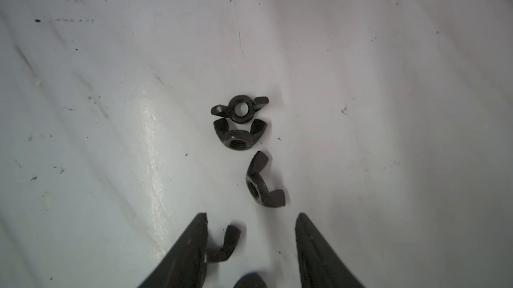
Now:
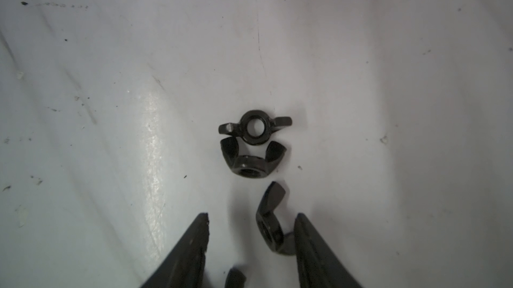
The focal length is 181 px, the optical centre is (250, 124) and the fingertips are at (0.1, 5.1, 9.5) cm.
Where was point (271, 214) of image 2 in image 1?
[257, 174]
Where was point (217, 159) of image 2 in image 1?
[211, 137]
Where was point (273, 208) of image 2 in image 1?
[259, 171]
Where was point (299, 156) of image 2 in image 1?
[278, 129]
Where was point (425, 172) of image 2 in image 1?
[379, 133]
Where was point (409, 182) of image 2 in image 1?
[366, 143]
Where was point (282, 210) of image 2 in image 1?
[266, 172]
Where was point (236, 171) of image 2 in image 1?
[227, 144]
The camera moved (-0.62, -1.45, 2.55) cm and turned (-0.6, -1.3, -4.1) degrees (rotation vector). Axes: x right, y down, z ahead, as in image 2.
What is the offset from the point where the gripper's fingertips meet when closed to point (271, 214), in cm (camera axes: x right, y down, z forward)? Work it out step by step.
Same point in image 1: (257, 174)
Lens distortion: small
Without the rotation = (257, 174) rotated by (0.6, 1.3, 4.1) degrees = (258, 173)
Parallax in y = 173 - 214 = -41 px
Pixels from centre = 173 - 124 = 49 px
Depth = (focal length · move down - pixels from centre · move ahead) / parallax = (181 · (-1.45) - 49 · 2.55) / (-41) = (-262.45 - 124.95) / (-41) = -387.4 / (-41) = 9.4 cm
Right of the camera ≈ 1.1 cm
Down from the camera ≈ 4.4 cm
Offset = (right, down, depth) - fingertips = (1.1, 4.4, 9.4) - (0.1, 5.1, 9.5) = (1.0, -0.7, -0.1) cm
Would closing now pinch that exact spot? yes
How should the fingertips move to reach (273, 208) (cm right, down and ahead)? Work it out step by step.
Same point in image 1: (259, 171)
Lens distortion: small
Without the rotation = (259, 171) rotated by (0.6, 1.3, 4.1) degrees = (260, 170)
Parallax in y = 170 - 208 = -38 px
Pixels from centre = 170 - 124 = 46 px
Depth = (focal length · move down - pixels from centre · move ahead) / parallax = (181 · (-1.45) - 46 · 2.55) / (-38) = (-262.45 - 117.3) / (-38) = -379.75 / (-38) = 10.0 cm
Right of the camera ≈ 1.3 cm
Down from the camera ≈ 4.4 cm
Offset = (right, down, depth) - fingertips = (1.3, 4.4, 10.0) - (0.1, 5.1, 9.5) = (1.2, -0.7, 0.5) cm
Would closing now pinch that exact spot? maybe
